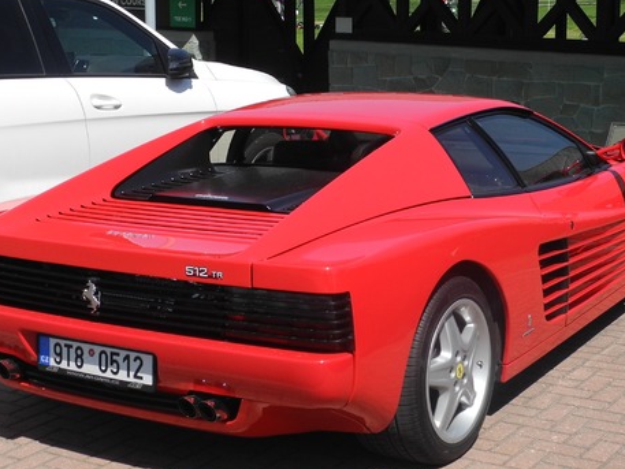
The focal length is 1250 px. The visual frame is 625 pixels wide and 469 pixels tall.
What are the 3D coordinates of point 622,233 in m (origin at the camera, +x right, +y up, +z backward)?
(1.67, 0.01, -6.71)

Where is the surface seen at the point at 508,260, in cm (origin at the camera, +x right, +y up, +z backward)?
(84, -11, -535)

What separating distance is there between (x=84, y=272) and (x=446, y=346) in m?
1.47

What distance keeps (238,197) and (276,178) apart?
0.34 metres

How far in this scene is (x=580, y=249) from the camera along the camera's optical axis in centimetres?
611

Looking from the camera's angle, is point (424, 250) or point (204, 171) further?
point (204, 171)

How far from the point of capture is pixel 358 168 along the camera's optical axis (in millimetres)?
5160

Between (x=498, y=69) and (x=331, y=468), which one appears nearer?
(x=331, y=468)

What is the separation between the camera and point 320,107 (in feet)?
19.7

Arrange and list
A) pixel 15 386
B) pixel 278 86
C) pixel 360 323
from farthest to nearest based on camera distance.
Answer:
pixel 278 86 → pixel 15 386 → pixel 360 323

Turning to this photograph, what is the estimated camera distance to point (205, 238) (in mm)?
4815

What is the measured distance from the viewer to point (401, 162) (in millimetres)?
5307

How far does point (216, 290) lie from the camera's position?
14.9 feet

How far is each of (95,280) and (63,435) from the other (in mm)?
1004

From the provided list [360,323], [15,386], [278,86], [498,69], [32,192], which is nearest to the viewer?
[360,323]

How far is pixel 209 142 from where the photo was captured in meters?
6.09

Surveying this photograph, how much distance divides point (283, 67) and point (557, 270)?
1239cm

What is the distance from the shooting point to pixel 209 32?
56.5 feet

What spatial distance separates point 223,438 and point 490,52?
29.1 feet

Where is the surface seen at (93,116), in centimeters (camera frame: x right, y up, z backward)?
(-136, 73, -775)

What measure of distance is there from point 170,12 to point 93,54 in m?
9.59

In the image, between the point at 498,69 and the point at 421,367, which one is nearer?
the point at 421,367

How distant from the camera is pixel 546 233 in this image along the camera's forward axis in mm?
5710
